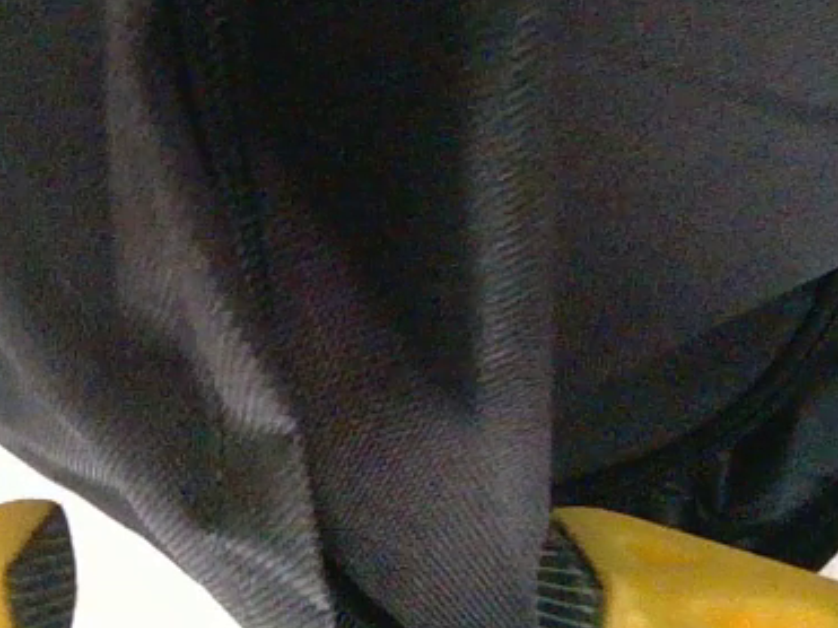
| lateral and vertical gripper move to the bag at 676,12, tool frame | right by 2.6 in, then up by 1.4 in |
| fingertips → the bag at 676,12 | 4.7 in |
